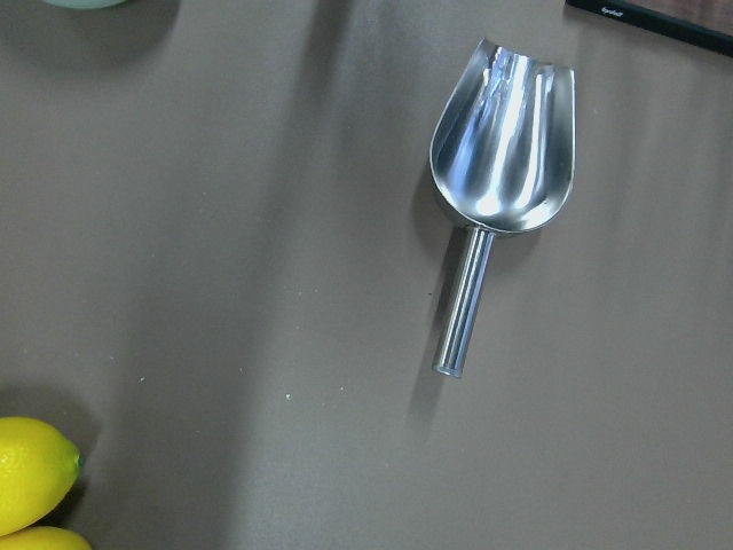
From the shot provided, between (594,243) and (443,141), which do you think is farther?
(594,243)

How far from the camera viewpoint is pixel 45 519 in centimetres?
34.5

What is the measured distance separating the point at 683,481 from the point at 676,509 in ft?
0.067

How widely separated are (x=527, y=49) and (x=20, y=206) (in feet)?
1.222

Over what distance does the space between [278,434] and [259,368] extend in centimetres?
4.7

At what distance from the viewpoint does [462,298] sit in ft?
1.066

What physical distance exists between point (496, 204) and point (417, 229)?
0.057m

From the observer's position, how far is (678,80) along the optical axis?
1.315ft

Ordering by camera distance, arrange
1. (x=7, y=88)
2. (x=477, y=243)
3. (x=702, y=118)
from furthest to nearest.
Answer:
(x=702, y=118) > (x=7, y=88) > (x=477, y=243)

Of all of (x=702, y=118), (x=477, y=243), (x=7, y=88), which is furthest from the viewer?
(x=702, y=118)

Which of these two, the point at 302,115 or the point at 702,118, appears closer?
the point at 302,115

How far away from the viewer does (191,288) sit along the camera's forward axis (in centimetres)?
36.1

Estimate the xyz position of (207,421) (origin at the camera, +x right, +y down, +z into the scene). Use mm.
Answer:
(-108, 100, 358)

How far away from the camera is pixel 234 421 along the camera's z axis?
14.15 inches

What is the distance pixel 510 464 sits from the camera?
375 millimetres

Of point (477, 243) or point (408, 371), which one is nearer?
point (477, 243)

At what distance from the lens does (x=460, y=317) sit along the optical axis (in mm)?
322

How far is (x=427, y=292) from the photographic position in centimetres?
37.6

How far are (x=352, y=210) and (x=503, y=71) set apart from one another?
0.472ft

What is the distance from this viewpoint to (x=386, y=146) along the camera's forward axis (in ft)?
1.240

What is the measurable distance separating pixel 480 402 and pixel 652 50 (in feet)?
0.967

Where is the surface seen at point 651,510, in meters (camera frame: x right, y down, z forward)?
(0.205, 0.172, 0.383)

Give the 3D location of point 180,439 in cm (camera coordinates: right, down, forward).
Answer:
(-12.6, 11.2, 35.6)
